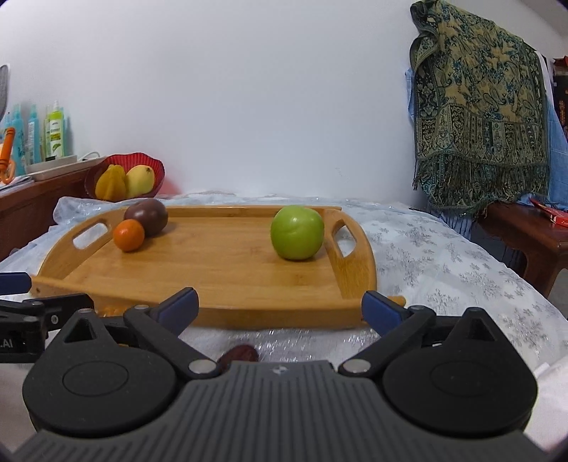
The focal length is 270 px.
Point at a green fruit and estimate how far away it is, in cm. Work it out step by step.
Pixel: (296, 228)
Endpoints: (297, 205), (297, 260)
Size in pixels = 260 - 205 = 55 px
Real size ≈ 5.8 cm
Distance = focal length * real size / size in pixels = 270 * 5.8 / 55 = 28.5 cm
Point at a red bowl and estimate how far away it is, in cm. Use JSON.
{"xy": [129, 161], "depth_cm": 66.4}
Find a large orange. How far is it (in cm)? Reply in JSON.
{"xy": [129, 233], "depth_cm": 28.4}
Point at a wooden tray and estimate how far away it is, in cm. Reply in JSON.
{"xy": [217, 251], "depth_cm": 30.6}
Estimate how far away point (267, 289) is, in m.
0.236
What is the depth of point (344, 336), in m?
0.189
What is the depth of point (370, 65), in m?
0.622
